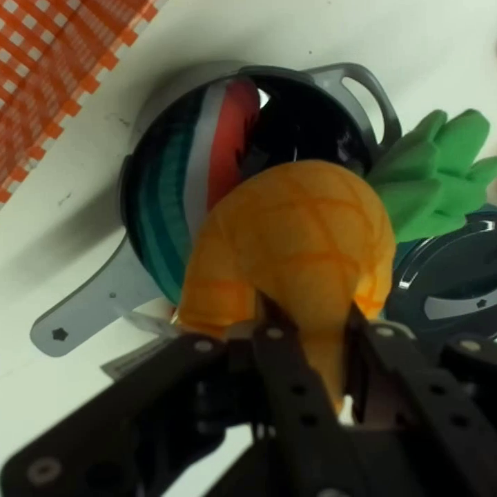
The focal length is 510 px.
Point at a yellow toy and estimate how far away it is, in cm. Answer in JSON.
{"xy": [297, 244], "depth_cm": 15.1}
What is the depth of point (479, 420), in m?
0.090
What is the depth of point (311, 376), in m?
0.102
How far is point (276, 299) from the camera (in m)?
0.146
